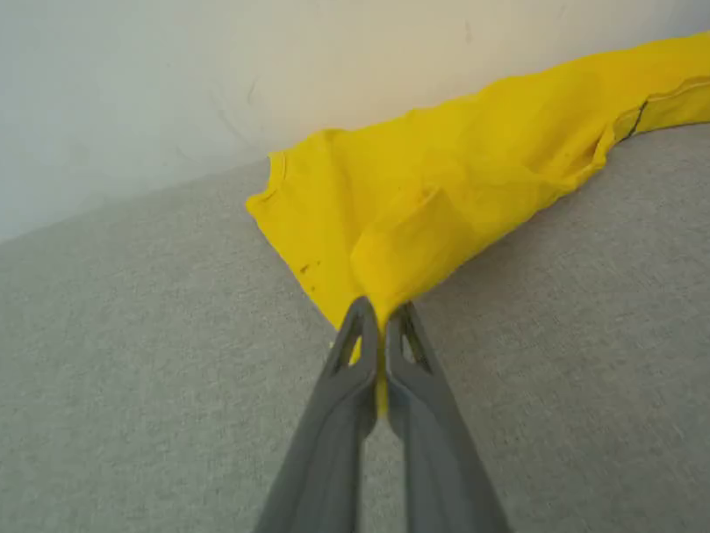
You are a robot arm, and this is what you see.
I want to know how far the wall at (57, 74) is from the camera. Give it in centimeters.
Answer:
roughly 39.8 centimeters
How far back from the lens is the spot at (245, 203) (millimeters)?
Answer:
roughly 299 millimeters
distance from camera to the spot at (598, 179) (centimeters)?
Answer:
roughly 22.5 centimeters
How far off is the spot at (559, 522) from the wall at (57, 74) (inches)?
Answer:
roughly 19.5 inches
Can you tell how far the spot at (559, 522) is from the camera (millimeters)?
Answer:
roughly 132 millimeters
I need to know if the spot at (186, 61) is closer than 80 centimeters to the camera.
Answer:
yep
